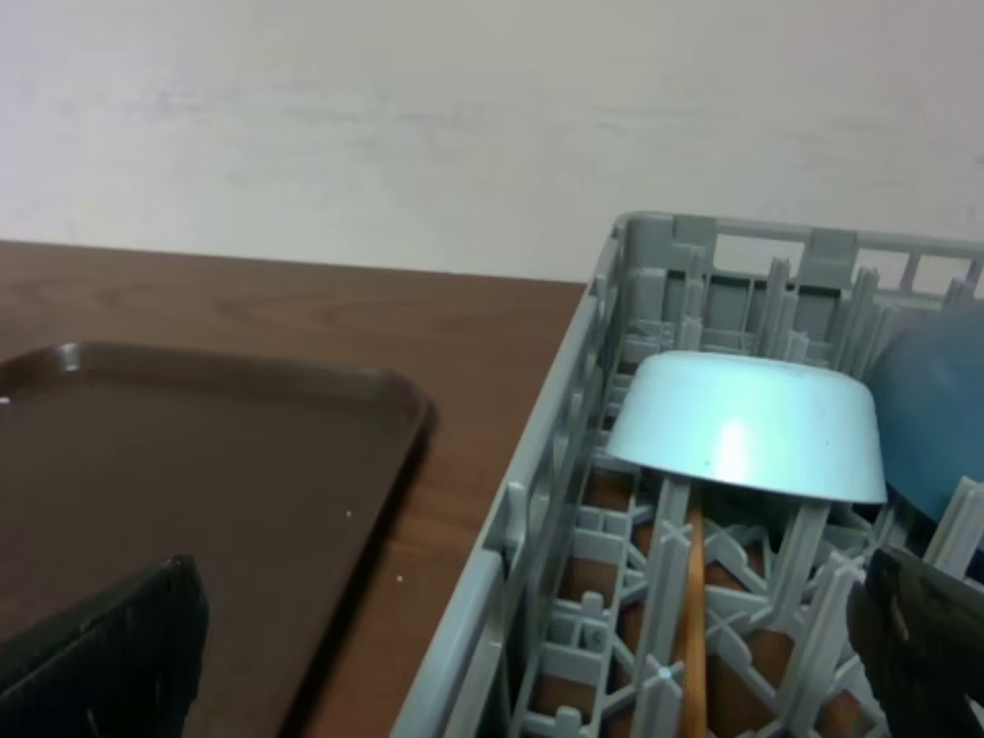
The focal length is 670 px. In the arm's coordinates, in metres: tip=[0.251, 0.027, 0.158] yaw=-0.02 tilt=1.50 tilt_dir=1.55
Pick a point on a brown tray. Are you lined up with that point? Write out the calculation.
Brown tray: at (111, 458)
Going straight down, the gripper lands: below the image
Error right in the image ~ -0.235 m
Error up in the image ~ 0.239 m
Image right, in the arm's axes = (cos(yaw), sin(yaw)) = (cos(-0.02), sin(-0.02)) = (1.000, -0.020)
Image up, in the arm's axes = (-sin(yaw), cos(yaw)) = (0.020, 1.000)
Move = error right * image right + error up * image up = -0.235 * (1.000, -0.020) + 0.239 * (0.020, 1.000) = (-0.230, 0.244) m
New position = tip + move = (0.251, 0.027) + (-0.230, 0.244) = (0.021, 0.271) m
Length of the move = sqrt((-0.230)**2 + 0.244**2) = 0.335 m
Lined up (within 0.02 m)? 0.335 >= 0.02, so no
